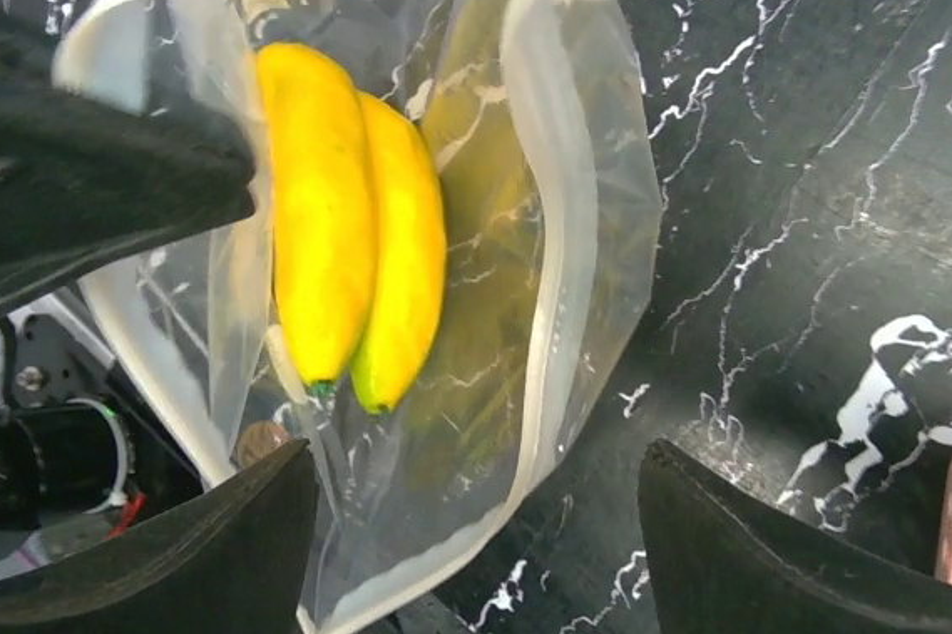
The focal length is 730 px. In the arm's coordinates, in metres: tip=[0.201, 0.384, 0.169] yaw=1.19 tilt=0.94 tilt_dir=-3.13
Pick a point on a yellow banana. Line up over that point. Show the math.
Yellow banana: at (323, 186)
Where the gripper would land: (655, 396)
Error right in the image: about -0.085 m
Error up in the image: about 0.074 m
Image right, in the arm's axes = (cos(yaw), sin(yaw)) = (cos(1.19), sin(1.19)) = (0.372, 0.928)
Image up, in the arm's axes = (-sin(yaw), cos(yaw)) = (-0.928, 0.372)
Move = error right * image right + error up * image up = -0.085 * (0.372, 0.928) + 0.074 * (-0.928, 0.372) = (-0.100, -0.051) m
Target = tip + move = (0.201, 0.384) + (-0.100, -0.051) = (0.101, 0.333) m
Length of the move = sqrt((-0.100)^2 + (-0.051)^2) = 0.112 m
Already lined up (within 0.02 m)? 0.112 >= 0.02, so no
